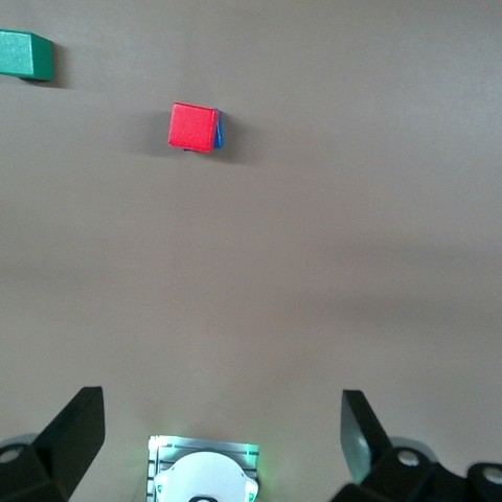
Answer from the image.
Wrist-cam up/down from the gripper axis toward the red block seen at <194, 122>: up
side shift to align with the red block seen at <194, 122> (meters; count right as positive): -0.056
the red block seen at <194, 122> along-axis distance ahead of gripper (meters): 0.329
